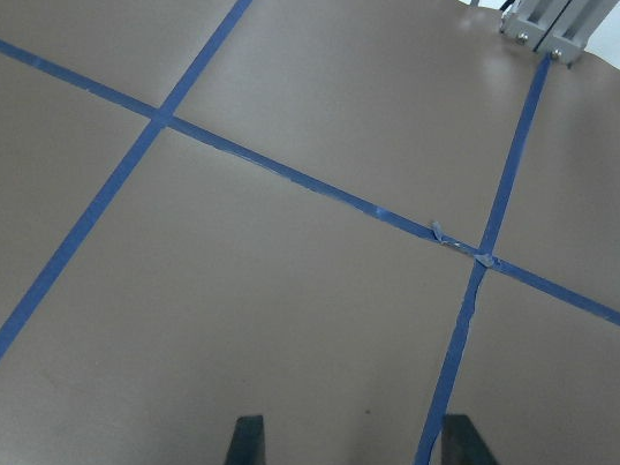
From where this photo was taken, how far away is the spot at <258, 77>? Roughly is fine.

About 41 centimetres

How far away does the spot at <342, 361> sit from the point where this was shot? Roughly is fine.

About 32 centimetres

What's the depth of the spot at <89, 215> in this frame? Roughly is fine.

About 34 centimetres

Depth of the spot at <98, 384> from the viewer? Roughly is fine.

About 30 centimetres

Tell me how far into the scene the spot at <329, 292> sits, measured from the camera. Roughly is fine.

About 34 centimetres

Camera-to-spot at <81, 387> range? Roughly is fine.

About 29 centimetres

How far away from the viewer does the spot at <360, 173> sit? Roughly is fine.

About 39 centimetres

